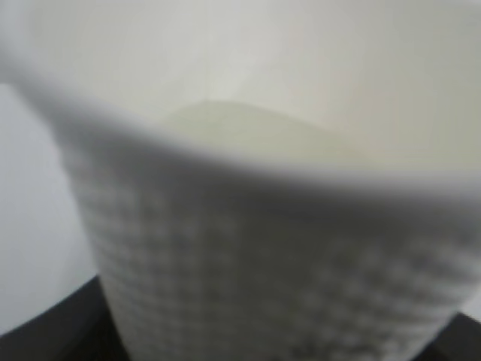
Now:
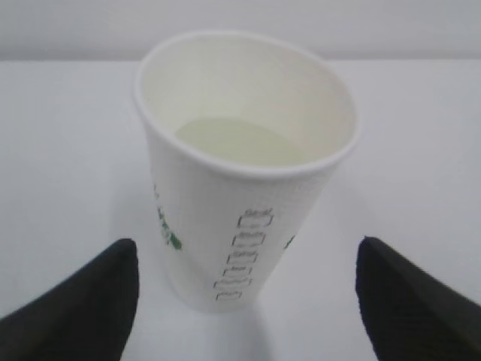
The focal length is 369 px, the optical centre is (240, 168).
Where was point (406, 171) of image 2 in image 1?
out of view
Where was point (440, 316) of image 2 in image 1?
on the gripper
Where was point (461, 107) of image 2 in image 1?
out of view
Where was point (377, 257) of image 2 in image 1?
on the gripper
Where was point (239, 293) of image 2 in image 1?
out of view
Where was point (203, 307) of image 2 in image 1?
out of view
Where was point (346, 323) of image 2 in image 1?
out of view
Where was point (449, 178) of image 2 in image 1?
out of view
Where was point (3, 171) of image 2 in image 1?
out of view
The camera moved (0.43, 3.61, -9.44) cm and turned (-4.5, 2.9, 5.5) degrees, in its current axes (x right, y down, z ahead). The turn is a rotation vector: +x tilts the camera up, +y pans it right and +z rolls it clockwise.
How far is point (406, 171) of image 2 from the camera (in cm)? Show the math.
Same point in image 1: out of view, so can't triangulate
Estimated depth ≈ 30.4 cm
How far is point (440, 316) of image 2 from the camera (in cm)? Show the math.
Same point in image 1: it moves with the camera, so can't triangulate
Estimated depth ≈ 7.4 cm
